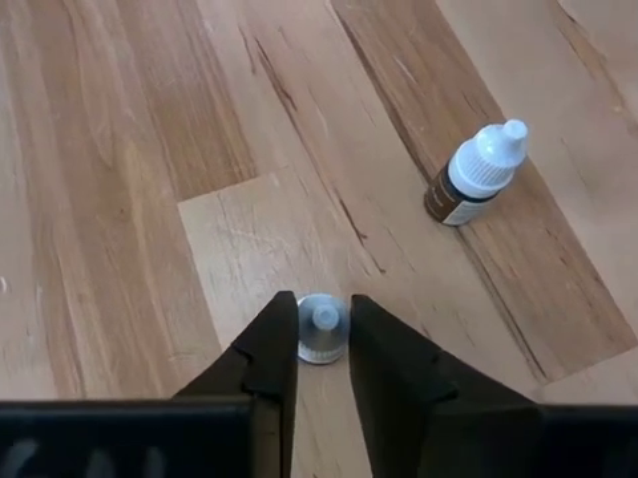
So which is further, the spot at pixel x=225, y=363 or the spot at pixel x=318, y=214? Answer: spot at pixel x=318, y=214
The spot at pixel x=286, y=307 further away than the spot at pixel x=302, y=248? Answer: No
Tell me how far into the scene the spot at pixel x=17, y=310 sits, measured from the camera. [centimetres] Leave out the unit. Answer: 13.6
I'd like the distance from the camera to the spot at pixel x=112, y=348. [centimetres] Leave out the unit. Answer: 13.5
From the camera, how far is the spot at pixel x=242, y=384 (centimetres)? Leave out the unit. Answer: 6.1
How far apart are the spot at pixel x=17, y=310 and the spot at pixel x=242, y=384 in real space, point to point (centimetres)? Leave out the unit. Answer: 11.6
